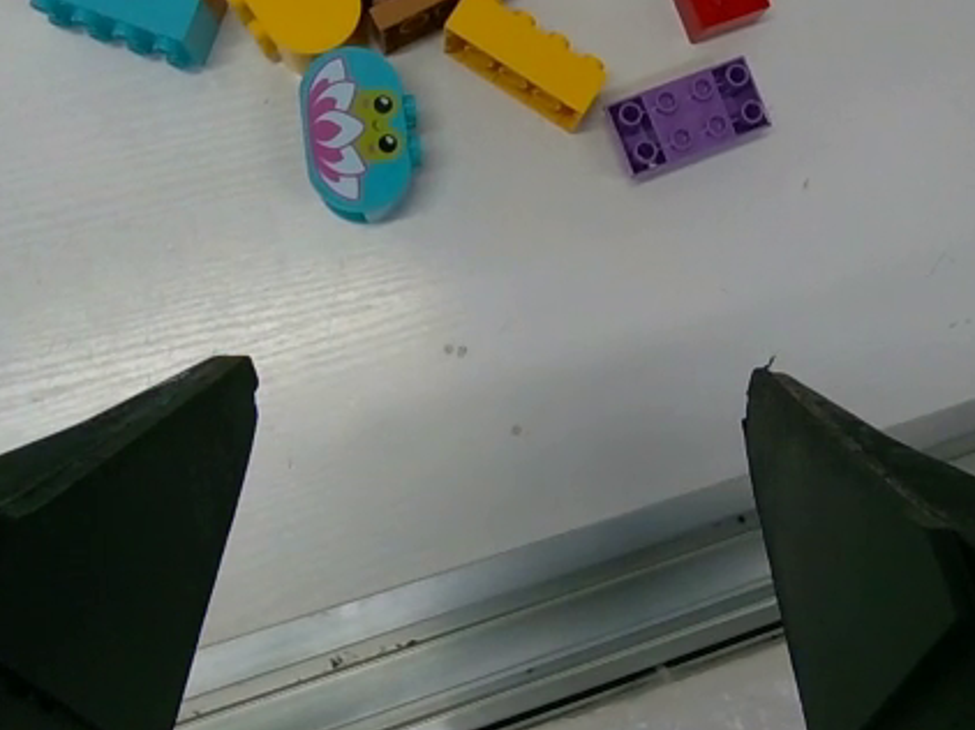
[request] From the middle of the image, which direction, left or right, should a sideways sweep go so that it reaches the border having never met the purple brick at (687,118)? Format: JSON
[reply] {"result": "left"}
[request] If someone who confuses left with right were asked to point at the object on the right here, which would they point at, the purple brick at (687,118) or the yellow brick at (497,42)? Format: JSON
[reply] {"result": "the yellow brick"}
